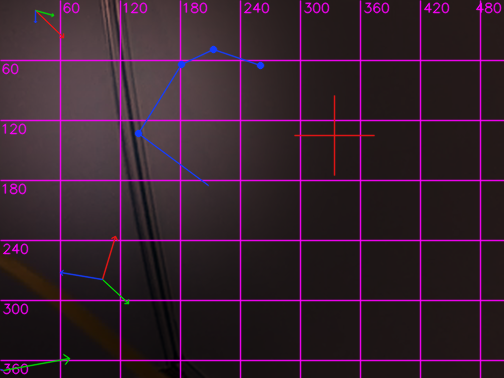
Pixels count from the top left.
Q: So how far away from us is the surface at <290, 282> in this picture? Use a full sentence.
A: The distance from the camera to the surface at <290, 282> comes out to 61.0 centimetres.
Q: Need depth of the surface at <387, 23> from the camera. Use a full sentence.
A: Looking through the camera, the surface at <387, 23> is about 40.1 centimetres away.
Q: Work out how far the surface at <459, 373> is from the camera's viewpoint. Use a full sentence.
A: The distance from the camera to the surface at <459, 373> comes out to 41.5 centimetres.
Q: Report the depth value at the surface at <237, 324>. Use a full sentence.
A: Measured from the camera, the surface at <237, 324> is 75.6 centimetres away.
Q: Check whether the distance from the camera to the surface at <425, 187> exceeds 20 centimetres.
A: Yep.
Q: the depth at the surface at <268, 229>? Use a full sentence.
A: The camera is separated from the surface at <268, 229> by 62.4 centimetres.
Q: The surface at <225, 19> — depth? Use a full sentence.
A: The depth of the surface at <225, 19> is 59.4 centimetres.
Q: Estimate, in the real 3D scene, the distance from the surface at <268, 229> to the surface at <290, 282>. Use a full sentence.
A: The actual distance between the surface at <268, 229> and the surface at <290, 282> is close to 6.8 centimetres.
